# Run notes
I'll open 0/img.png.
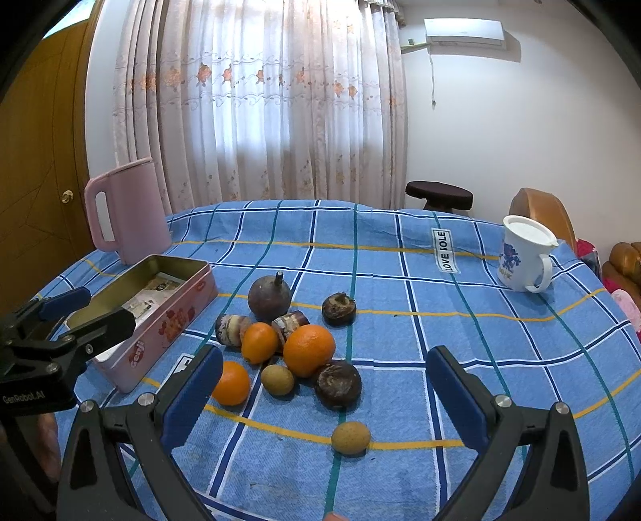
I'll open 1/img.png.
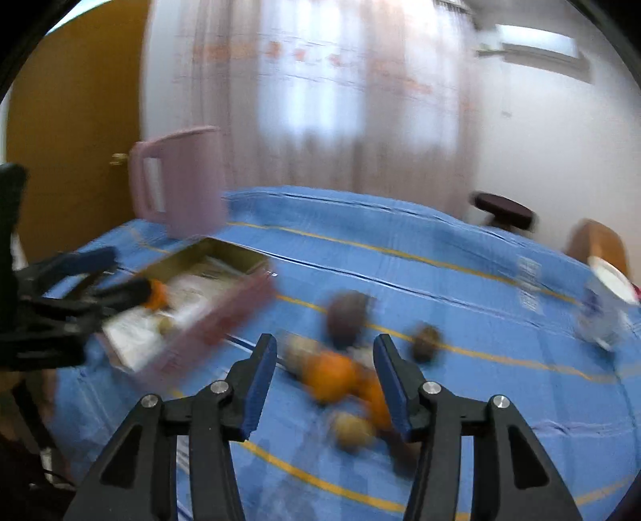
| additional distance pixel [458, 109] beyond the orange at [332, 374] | 132 cm |
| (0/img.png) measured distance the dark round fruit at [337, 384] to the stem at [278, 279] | 13 cm |
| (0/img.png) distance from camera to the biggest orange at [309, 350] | 19 cm |
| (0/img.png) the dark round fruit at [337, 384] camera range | 18 cm |
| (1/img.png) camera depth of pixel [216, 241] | 32 cm |
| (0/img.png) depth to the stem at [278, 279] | 25 cm |
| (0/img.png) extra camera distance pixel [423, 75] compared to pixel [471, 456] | 156 cm |
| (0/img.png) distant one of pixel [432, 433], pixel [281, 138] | Pixel [281, 138] |
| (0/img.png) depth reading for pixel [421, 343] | 23 cm |
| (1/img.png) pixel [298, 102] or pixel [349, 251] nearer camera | Pixel [349, 251] |
